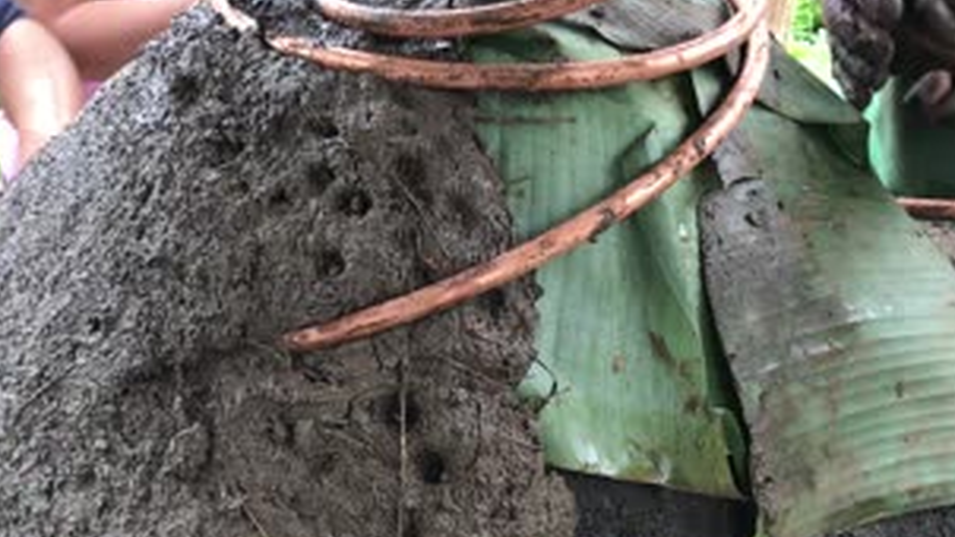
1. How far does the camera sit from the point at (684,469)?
Roughly 1.70m.
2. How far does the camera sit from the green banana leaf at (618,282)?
Roughly 1.72m.
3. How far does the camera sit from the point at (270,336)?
Roughly 1.68m.
